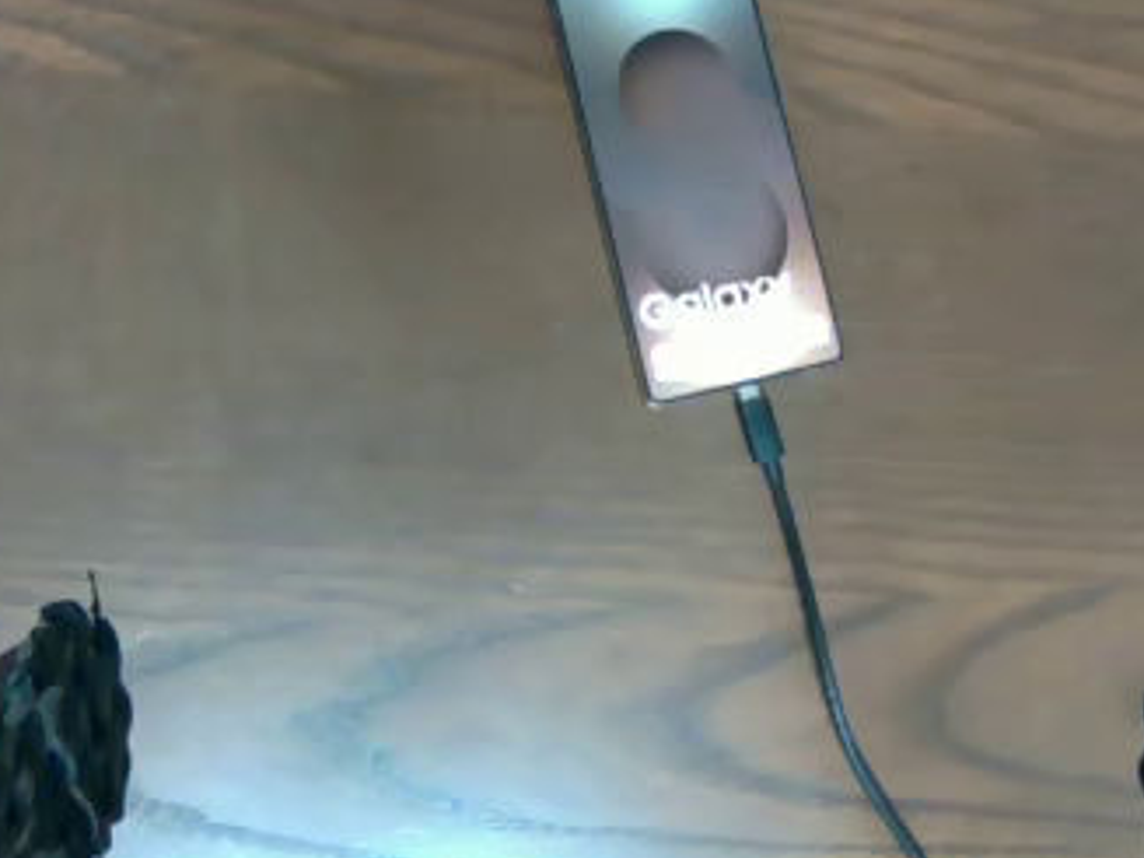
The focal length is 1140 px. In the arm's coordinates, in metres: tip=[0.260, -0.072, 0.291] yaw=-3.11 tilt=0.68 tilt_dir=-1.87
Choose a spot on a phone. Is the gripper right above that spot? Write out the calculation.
Phone: pixel (659, 26)
Spot straight below the gripper: (424, 567)
Error right in the image ~ 0.076 m
Error up in the image ~ 0.197 m
Image right, in the arm's axes = (cos(yaw), sin(yaw)) = (cos(-3.11), sin(-3.11)) = (-1.000, -0.032)
Image up, in the arm's axes = (-sin(yaw), cos(yaw)) = (0.032, -1.000)
Move = error right * image right + error up * image up = 0.076 * (-1.000, -0.032) + 0.197 * (0.032, -1.000) = (-0.070, -0.199) m
New position = tip + move = (0.260, -0.072) + (-0.070, -0.199) = (0.190, -0.271) m
Length of the move = sqrt((-0.070)**2 + (-0.199)**2) = 0.211 m
Lined up (within 0.02 m)? 0.211 >= 0.02, so no
